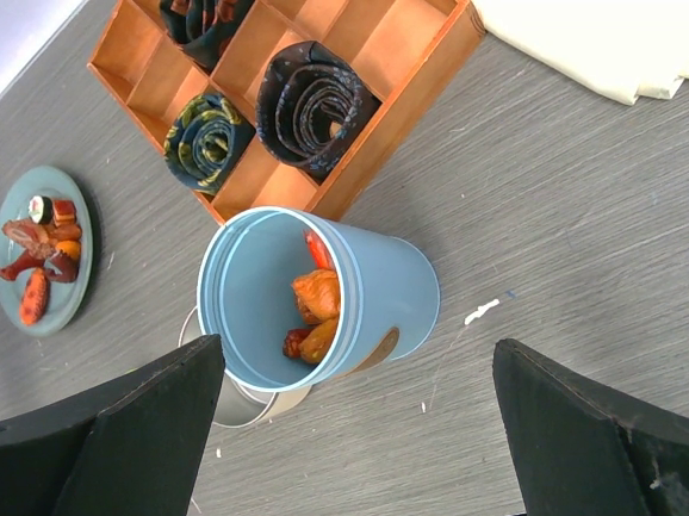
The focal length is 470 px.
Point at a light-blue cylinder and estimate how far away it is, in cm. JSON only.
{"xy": [256, 253], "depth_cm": 30.6}
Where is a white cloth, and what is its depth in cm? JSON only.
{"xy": [627, 50], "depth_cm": 30.1}
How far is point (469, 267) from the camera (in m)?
0.366
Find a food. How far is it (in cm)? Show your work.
Position in the image: (33, 300)
Edge pixels: (26, 324), (44, 272)
Apparent size = sqrt((44 - 26)^2 + (324 - 272)^2) = 55 px
Real size ≈ 7.4 cm
Depth = focal length * real size / apparent size = 470 * 7.4 / 55 = 63.2 cm
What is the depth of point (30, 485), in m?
0.066
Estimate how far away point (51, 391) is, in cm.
61.8
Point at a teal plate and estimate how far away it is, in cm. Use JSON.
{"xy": [44, 179], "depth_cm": 59.9}
